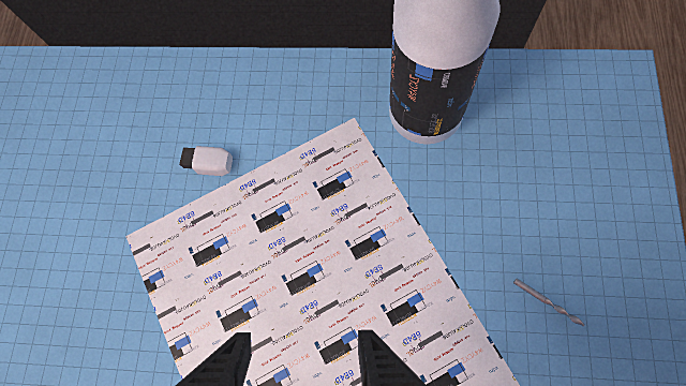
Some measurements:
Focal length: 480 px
the bottle seen at (436,63) depth estimate (cm):
29
sensor-to-plug seen at (207,160) distance (cm):
38
point (626,80) z-depth (cm):
40
deeper object, point (673,60) vs point (253,79):
point (673,60)
